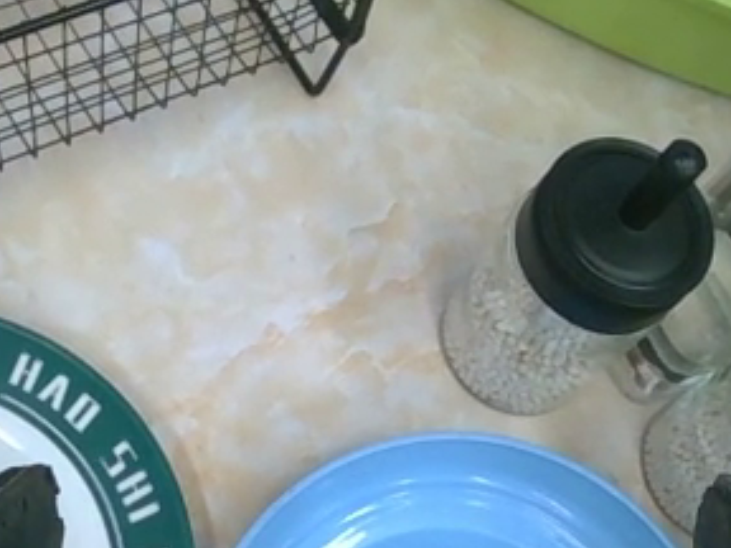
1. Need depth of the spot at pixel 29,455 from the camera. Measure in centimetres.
38.3 centimetres
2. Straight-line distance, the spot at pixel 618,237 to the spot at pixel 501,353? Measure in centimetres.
7.4 centimetres
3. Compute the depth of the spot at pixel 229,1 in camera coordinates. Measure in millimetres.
494 millimetres
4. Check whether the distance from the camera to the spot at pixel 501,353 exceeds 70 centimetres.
No
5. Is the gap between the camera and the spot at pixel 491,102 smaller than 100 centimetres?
Yes
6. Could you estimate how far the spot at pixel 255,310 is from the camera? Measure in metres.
0.434 metres
